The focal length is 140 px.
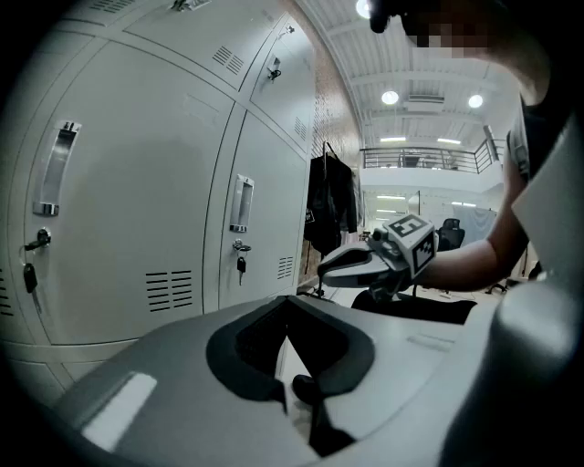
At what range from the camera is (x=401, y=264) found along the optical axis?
0.160m

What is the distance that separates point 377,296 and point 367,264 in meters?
0.065

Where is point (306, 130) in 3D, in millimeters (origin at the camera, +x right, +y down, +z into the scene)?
(43, -337, 392)

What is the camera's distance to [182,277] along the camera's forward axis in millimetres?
174

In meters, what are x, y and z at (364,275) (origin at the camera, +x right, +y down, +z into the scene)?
(0.099, 0.058, 0.174)

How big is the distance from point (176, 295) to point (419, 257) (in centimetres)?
36.4

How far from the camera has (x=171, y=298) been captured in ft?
0.514

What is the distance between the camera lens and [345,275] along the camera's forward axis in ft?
0.593

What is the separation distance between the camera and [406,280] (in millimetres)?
166

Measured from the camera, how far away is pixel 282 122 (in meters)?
0.304

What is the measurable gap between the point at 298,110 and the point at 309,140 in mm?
106

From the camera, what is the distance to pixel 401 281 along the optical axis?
16.2cm

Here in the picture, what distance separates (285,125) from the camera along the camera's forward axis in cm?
31.4

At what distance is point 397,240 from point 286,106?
42.7cm
